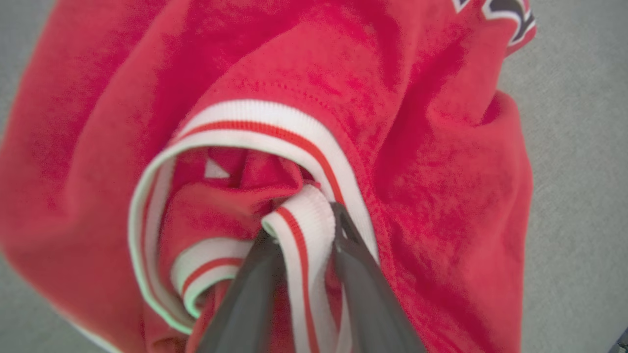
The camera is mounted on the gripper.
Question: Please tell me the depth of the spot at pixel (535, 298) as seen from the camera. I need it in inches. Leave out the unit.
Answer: 5.4

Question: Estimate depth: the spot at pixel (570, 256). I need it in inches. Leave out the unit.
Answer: 5.7

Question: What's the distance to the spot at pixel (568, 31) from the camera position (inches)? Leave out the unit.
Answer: 6.9

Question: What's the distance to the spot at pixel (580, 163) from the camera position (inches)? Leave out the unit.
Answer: 6.1

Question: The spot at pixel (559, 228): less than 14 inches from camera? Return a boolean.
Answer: True

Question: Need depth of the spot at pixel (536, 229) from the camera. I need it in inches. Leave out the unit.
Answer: 5.6

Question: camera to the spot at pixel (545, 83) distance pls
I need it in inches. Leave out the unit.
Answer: 6.3

